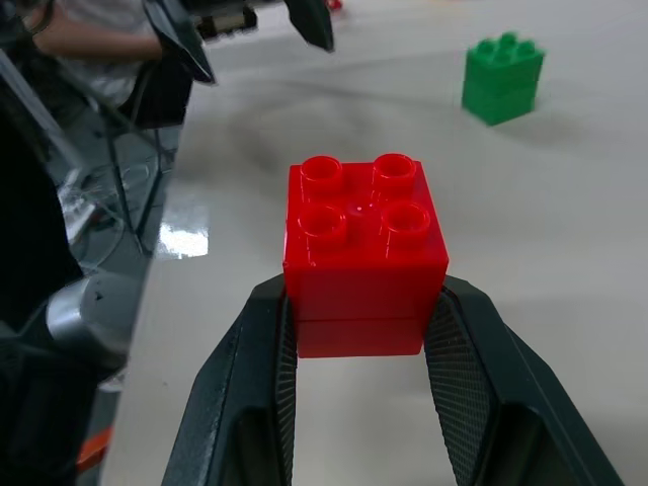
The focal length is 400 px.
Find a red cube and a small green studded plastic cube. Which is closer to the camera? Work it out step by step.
Red cube: at (366, 255), depth ~ 7.5 cm
Small green studded plastic cube: at (502, 66), depth ~ 21.6 cm
Depths: 7.5 < 21.6
Closer: red cube
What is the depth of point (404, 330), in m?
0.089
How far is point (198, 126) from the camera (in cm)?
29.5
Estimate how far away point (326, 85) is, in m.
0.303
